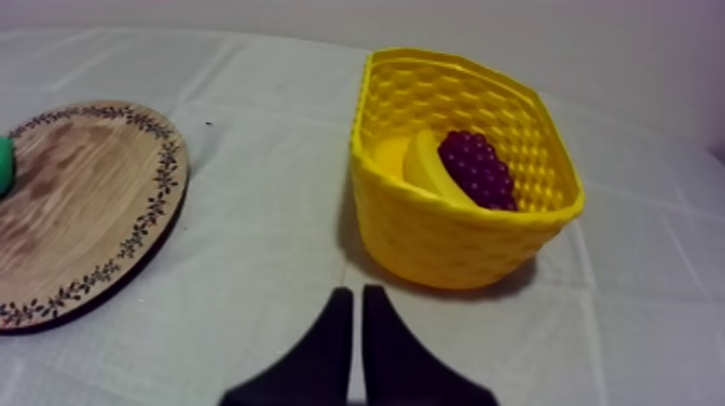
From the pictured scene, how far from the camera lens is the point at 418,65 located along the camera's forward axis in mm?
403

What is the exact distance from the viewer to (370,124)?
386mm

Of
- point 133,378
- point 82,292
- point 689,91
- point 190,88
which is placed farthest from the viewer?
point 689,91

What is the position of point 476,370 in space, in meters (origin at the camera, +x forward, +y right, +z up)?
(0.282, 0.074, -0.120)

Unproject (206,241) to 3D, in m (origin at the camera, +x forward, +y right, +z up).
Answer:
(0.325, -0.138, -0.030)

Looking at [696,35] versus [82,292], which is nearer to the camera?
[82,292]

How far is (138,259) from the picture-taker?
0.28 m

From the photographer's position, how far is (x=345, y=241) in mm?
350

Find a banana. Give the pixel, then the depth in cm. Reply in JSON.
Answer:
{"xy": [425, 162], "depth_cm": 38.0}

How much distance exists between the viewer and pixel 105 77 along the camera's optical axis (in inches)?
18.64

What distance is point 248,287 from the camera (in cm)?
30.2

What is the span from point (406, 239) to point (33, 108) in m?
0.51

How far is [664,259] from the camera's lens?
0.40m

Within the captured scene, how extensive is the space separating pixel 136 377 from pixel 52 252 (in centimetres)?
14.4

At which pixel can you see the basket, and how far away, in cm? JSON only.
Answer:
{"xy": [431, 232], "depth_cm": 27.1}

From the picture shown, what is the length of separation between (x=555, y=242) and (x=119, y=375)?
15.58 inches

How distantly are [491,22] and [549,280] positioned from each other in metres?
0.41

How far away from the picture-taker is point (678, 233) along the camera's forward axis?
1.440 ft

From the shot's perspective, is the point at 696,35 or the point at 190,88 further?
the point at 696,35
